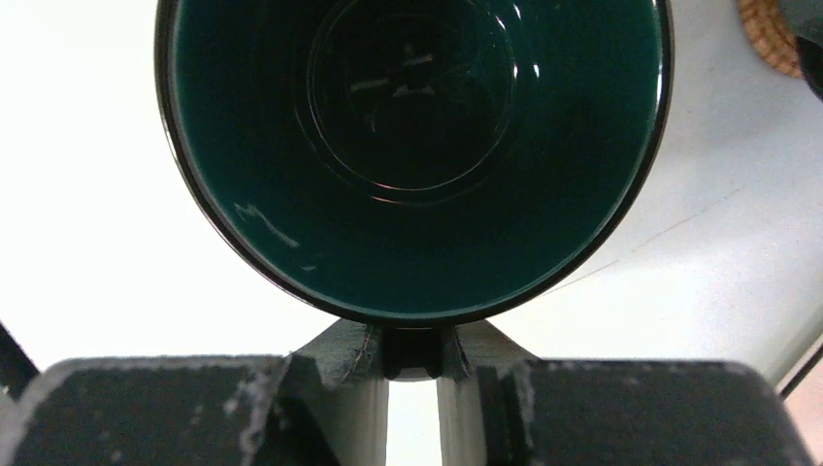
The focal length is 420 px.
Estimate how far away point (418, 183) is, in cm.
15.2
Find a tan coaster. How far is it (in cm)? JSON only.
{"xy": [770, 34], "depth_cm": 18.5}
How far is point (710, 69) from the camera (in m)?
0.191
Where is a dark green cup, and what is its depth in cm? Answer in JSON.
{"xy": [415, 138], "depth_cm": 15.0}
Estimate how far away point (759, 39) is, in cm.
18.7
